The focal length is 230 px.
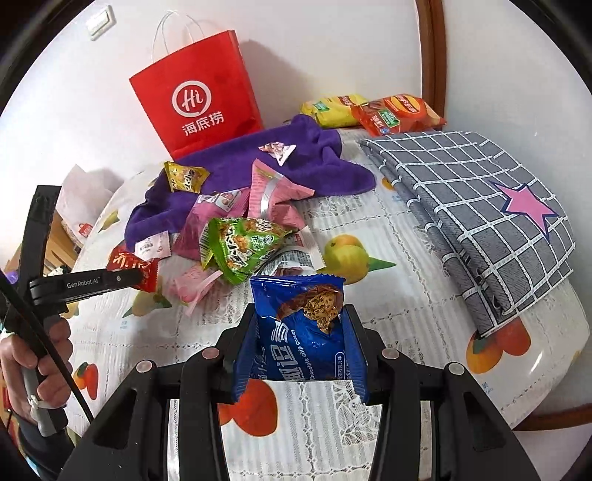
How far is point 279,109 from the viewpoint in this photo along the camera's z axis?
50.4 cm

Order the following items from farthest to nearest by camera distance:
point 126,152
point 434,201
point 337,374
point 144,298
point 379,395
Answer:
point 126,152
point 144,298
point 434,201
point 337,374
point 379,395

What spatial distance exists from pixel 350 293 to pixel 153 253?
0.270 m

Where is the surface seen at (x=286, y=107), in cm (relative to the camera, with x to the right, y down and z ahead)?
(-3.7, -37.3, 50.4)

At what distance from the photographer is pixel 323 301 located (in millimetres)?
112

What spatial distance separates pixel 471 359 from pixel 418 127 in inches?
16.54

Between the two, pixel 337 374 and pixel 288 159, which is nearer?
pixel 337 374

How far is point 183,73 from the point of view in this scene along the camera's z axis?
29.2 centimetres

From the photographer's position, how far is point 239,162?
0.403 meters

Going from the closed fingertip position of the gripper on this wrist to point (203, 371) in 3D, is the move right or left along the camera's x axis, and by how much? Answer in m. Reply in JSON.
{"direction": "left", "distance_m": 0.034}

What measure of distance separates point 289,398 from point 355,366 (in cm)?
10.4

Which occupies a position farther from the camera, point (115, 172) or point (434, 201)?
point (115, 172)

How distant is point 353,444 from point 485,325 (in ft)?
0.474

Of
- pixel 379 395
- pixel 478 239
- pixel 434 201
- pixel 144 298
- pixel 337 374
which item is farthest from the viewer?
pixel 144 298

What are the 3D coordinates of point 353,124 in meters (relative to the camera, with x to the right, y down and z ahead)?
(0.118, -0.284, 0.442)

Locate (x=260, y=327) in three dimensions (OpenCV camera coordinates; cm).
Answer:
(-2.0, 3.7, 10.7)

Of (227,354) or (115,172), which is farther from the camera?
(115,172)

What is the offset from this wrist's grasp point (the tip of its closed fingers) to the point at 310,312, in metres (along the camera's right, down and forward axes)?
(0.004, -0.007, -0.020)

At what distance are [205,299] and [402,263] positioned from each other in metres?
0.206

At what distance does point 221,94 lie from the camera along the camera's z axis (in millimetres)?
354

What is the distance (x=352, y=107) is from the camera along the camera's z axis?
1.320 ft

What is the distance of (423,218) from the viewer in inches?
8.83

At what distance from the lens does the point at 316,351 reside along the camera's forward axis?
10.4 cm

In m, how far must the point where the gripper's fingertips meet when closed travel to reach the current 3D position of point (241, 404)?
0.104

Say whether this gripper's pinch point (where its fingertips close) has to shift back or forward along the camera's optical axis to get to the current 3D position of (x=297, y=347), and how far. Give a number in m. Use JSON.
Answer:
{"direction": "back", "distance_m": 0.025}

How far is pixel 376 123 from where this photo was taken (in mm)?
356
